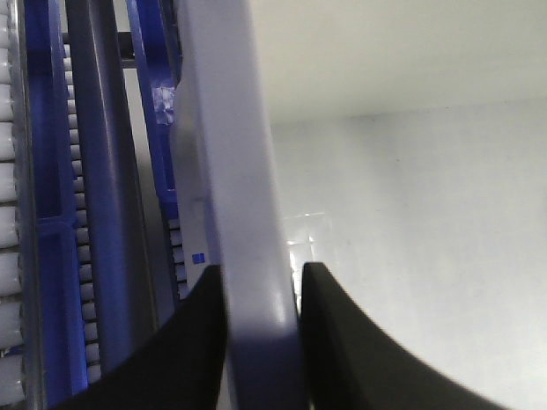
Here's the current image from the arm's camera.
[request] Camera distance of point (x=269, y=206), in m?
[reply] roughly 0.108 metres
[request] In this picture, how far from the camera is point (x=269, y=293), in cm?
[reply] roughly 10.3 centimetres
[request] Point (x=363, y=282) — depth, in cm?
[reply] roughly 31.5 centimetres
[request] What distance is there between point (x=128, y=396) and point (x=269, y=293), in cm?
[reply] roughly 4.4 centimetres
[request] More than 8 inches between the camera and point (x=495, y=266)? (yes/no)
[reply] yes
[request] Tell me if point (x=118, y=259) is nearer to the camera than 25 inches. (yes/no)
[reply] yes
